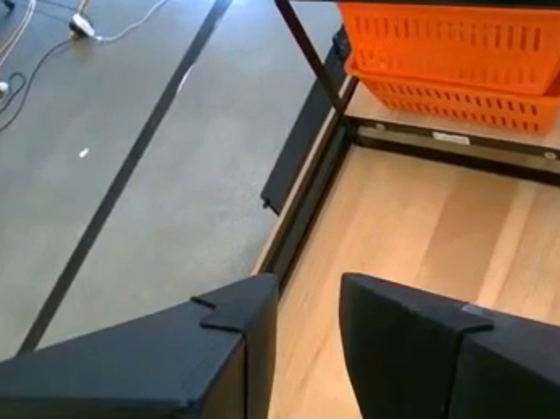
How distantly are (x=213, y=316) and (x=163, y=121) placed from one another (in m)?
1.89

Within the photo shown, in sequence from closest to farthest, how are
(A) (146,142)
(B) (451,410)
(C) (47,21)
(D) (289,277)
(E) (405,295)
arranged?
1. (B) (451,410)
2. (E) (405,295)
3. (D) (289,277)
4. (A) (146,142)
5. (C) (47,21)

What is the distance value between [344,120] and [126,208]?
4.546 ft

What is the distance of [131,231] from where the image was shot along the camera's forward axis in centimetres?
168.4

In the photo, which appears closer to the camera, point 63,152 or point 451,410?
point 451,410

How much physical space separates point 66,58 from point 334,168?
222.0 centimetres

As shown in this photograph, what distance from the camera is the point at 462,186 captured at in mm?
441

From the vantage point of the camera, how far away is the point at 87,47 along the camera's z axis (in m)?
2.32

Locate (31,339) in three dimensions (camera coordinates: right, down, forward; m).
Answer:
(-0.800, 0.418, 1.635)

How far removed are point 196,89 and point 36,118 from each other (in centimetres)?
82.5

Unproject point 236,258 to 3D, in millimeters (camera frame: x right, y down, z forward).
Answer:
(-125, 139, 1468)

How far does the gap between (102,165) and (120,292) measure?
0.55 metres

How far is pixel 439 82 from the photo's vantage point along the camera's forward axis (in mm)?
399

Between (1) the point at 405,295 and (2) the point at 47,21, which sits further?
(2) the point at 47,21

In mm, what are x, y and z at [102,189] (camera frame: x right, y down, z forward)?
(-635, -72, 1834)

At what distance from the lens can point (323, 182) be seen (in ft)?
1.61

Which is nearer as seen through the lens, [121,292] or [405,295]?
[405,295]

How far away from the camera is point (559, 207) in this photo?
40.0 centimetres

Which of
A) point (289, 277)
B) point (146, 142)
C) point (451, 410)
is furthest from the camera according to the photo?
point (146, 142)

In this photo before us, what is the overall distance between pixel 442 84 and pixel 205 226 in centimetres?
123.2

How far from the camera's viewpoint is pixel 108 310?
1.56 meters

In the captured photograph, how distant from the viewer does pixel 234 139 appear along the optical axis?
5.559 ft

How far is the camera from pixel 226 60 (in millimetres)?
1895
